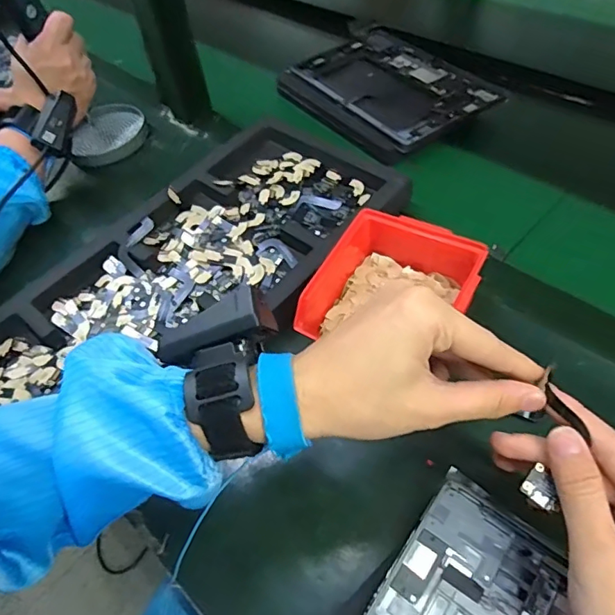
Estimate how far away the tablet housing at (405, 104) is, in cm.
67.2
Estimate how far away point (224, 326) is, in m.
0.30
